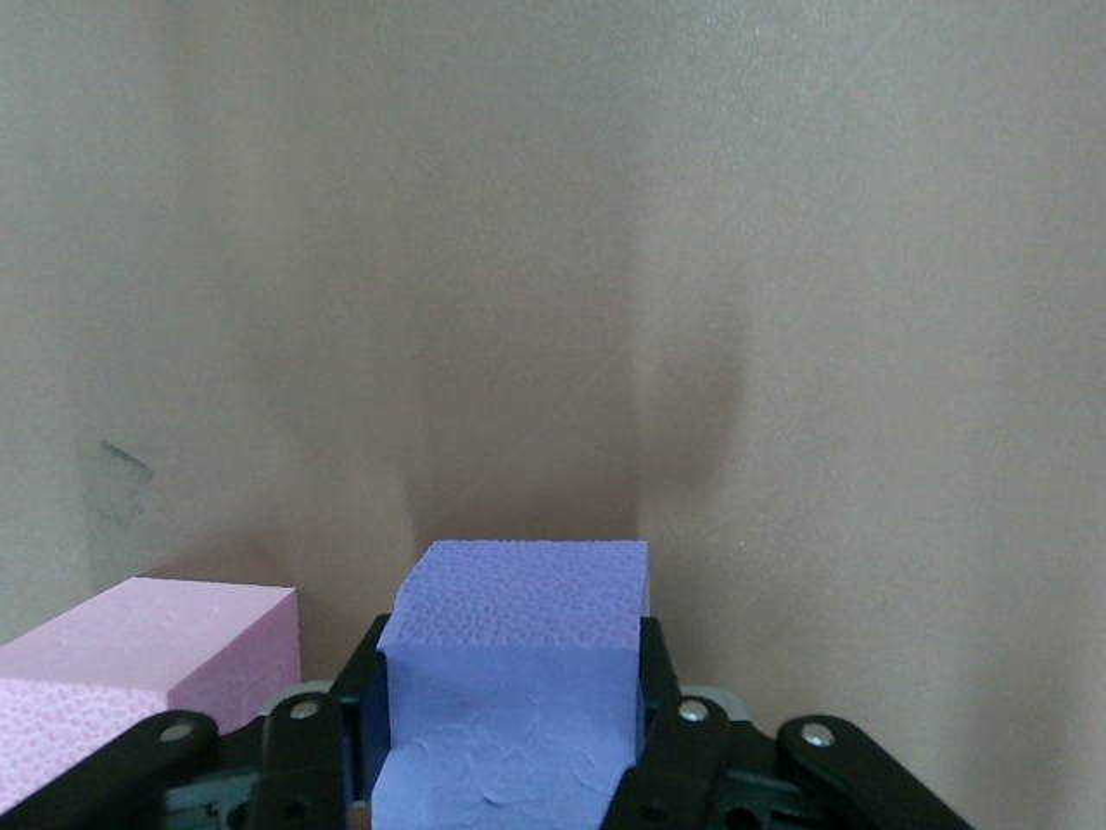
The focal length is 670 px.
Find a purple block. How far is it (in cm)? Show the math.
Location: (508, 640)
Edges: (389, 685), (636, 685)
Span in the image = 636 - 389 = 247 px
Real span ≈ 5.0 cm
Depth = focal length · real span / span in the image = 670 · 5.0 / 247 = 13.6 cm
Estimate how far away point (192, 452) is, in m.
0.216
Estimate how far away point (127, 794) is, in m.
0.092
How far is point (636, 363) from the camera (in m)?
0.194
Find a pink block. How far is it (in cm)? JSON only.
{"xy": [151, 647], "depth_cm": 18.0}
